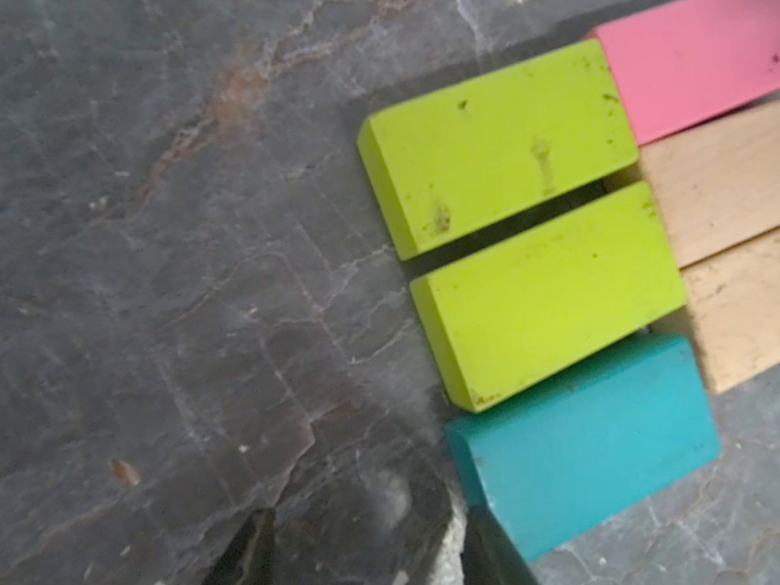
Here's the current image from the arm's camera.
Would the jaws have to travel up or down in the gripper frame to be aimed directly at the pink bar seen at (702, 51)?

up

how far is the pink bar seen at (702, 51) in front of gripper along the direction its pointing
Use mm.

62 mm

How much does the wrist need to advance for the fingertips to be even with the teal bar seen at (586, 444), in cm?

1.0 cm

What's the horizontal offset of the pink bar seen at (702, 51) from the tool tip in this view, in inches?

3.4 in to the right

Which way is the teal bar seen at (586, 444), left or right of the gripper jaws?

right

